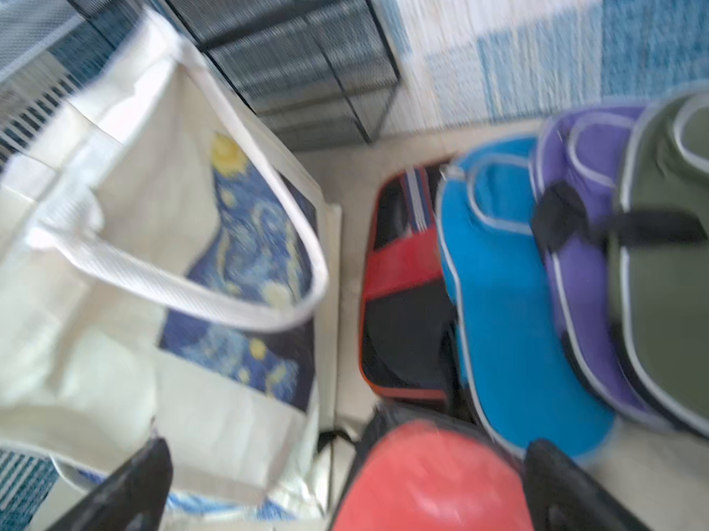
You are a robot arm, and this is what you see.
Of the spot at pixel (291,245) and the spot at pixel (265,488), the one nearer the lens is the spot at pixel (265,488).
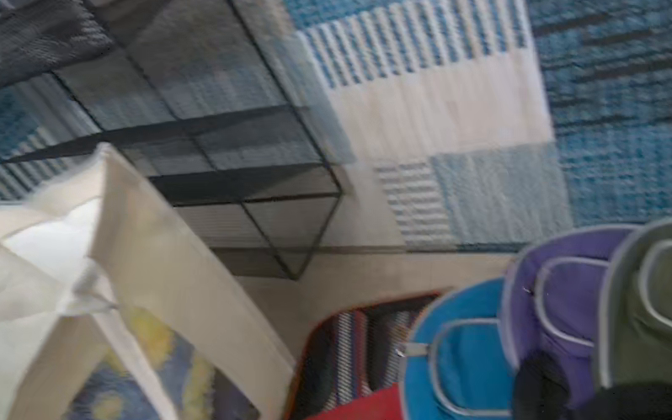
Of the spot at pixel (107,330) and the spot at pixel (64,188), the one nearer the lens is the spot at pixel (107,330).
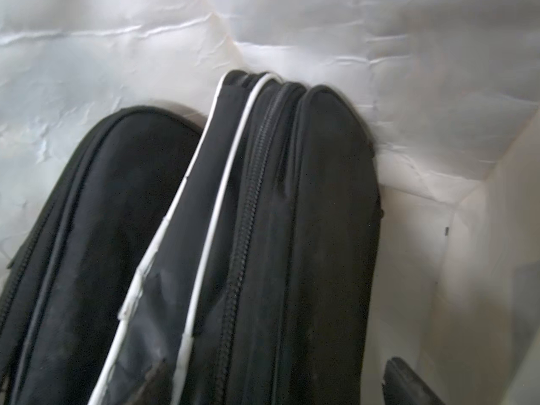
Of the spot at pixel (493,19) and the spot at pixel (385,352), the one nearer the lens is the spot at pixel (493,19).
